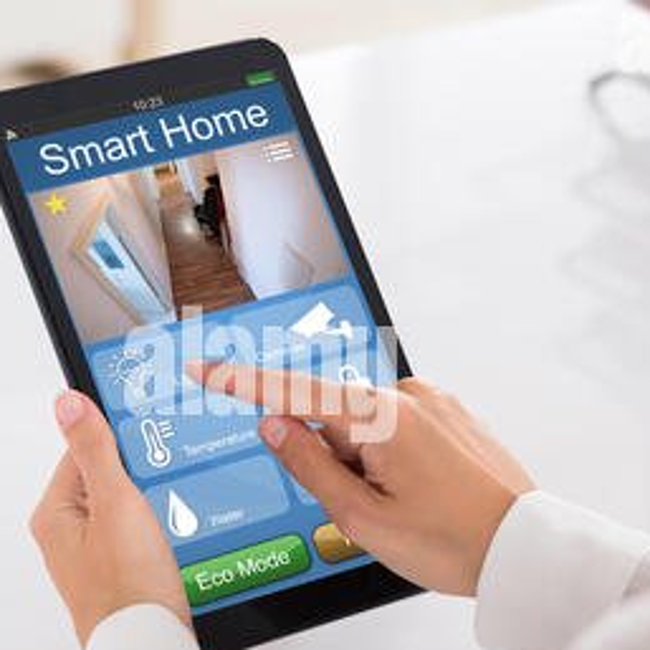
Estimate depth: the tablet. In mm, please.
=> 563
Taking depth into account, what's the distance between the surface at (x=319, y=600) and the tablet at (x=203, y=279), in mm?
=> 108
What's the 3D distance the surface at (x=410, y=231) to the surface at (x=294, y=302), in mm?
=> 152
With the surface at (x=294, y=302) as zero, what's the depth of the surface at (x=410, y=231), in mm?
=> 139
